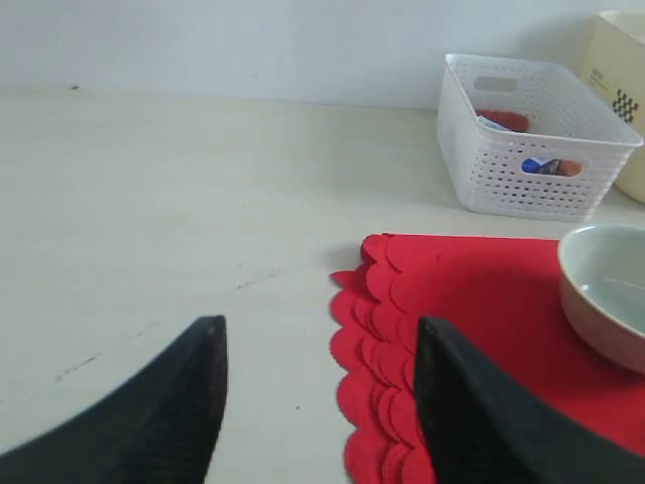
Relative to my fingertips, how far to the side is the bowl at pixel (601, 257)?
Right 8.3 in
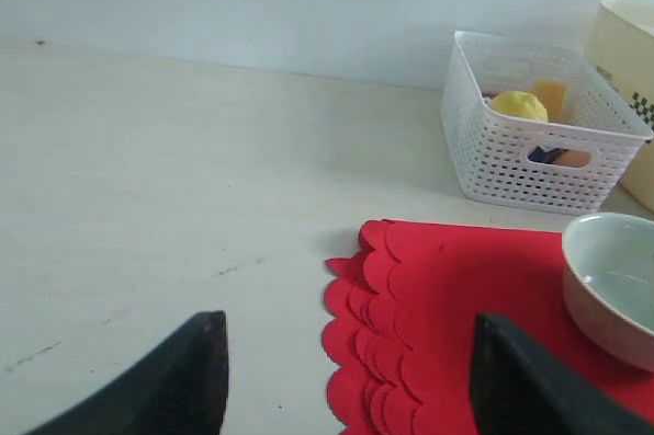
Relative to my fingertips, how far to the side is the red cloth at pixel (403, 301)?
Right 1.4 in
